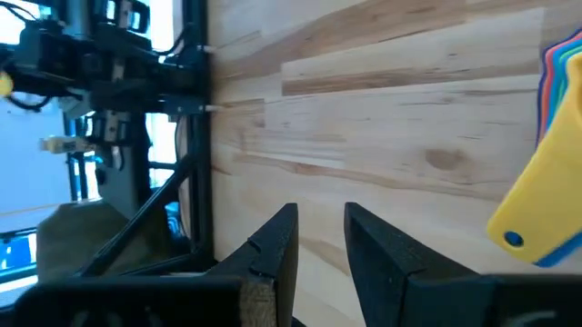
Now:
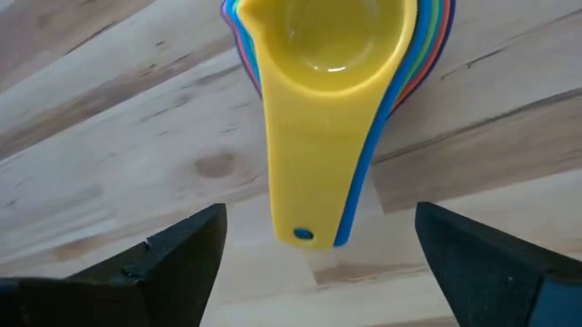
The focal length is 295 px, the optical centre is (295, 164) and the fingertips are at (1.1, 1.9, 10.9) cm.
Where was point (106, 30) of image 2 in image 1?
[417, 34]
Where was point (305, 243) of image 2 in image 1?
[509, 247]
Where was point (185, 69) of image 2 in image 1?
[461, 79]
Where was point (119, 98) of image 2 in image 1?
[397, 83]
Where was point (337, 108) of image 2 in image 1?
out of view
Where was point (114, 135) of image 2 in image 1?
[377, 107]
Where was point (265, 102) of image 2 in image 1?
[551, 130]
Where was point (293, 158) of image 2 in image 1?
[546, 179]
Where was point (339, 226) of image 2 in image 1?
[554, 251]
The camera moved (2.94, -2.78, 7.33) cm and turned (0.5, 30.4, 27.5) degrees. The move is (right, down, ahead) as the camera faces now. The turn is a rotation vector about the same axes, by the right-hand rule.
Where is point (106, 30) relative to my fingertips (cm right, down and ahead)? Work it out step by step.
In image 1: (417, 34)
Lens distortion: small
With the camera's turn undone = (417, 34) rotated by (-0.5, -30.4, -27.5) degrees = (188, 35)
Disparity in x = 188 − 106 = 82 px
Pixels from centre = 188 − 295 = -107 px
Depth = (focal length × move right − pixels from centre × move ahead) ÷ disparity = (295 × 2.94 − (-107) × 7.33) ÷ 82 = (867.3 − (-784.31)) ÷ 82 = 1651.61 ÷ 82 = 20.1 cm
Right of the camera ≈ -13.1 cm
Down from the camera ≈ -9.3 cm
Offset = (right, down, depth) − fingertips = (-13.1, -9.3, 20.1) − (1.1, 1.9, 10.9) = (-14.2, -11.2, 9.2) cm
Between the fingers? no
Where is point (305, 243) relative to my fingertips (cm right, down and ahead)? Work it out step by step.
In image 1: (509, 247)
Lens distortion: small
With the camera's turn undone = (509, 247) rotated by (-0.5, -30.4, -27.5) degrees = (339, 179)
Disparity in y = 179 − 243 = -64 px
Pixels from centre = 179 − 164 = 15 px
Depth = (focal length × move down − pixels from centre × move ahead) ÷ disparity = (295 × (-2.78) − 15 × 7.33) ÷ (-64) = (-820.1 − 109.95) ÷ (-64) = -930.05 ÷ (-64) = 14.5 cm
Right of the camera = (x − centre x) × depth ÷ focal length = (305 − 295) × 14.5 ÷ 295 = 0.5 cm
Down from the camera = (y − centre y) × depth ÷ focal length = (243 − 164) × 14.5 ÷ 295 = 3.9 cm
Offset = (right, down, depth) − fingertips = (0.5, 3.9, 14.5) − (1.1, 1.9, 10.9) = (-0.6, 2.0, 3.6) cm
Between the fingers? no
